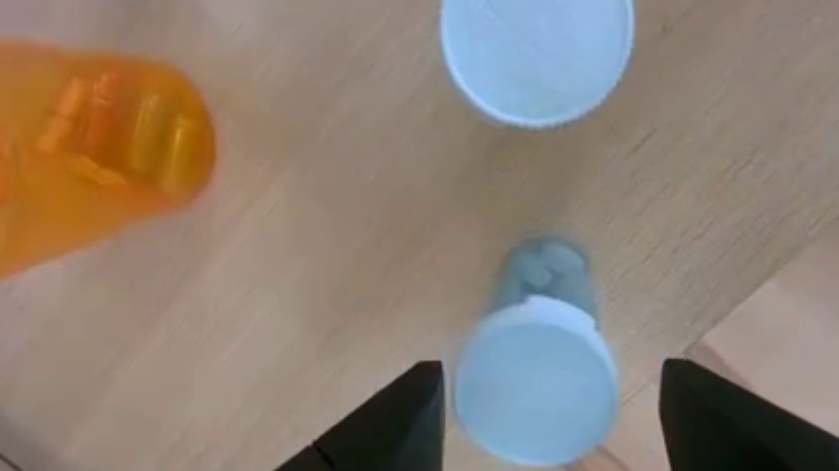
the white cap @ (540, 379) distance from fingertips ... 0.007 m.
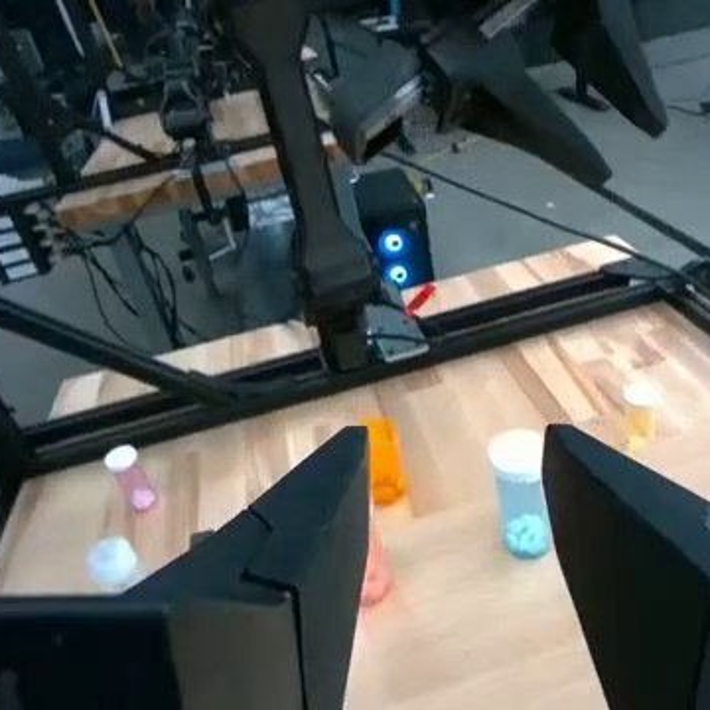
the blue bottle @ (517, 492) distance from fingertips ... 0.181 m.
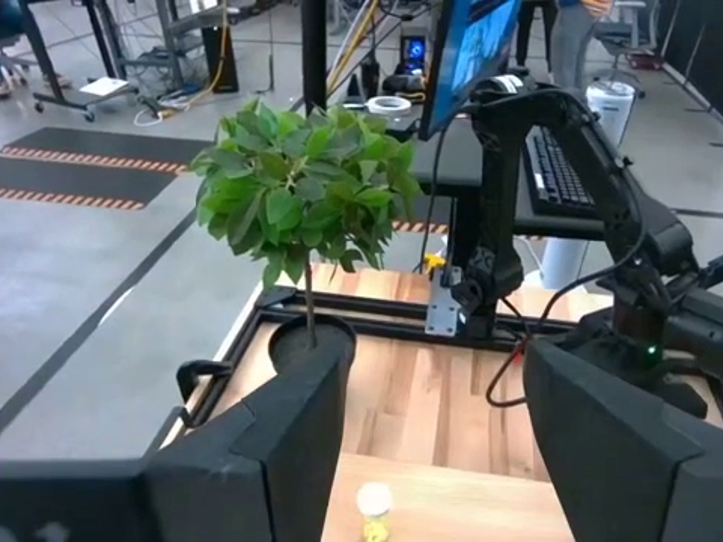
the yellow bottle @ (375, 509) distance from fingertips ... 0.311 m.
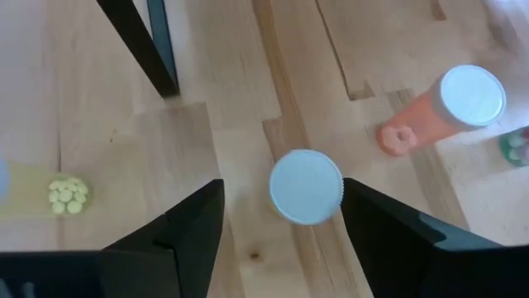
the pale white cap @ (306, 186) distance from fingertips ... 0.021 m.
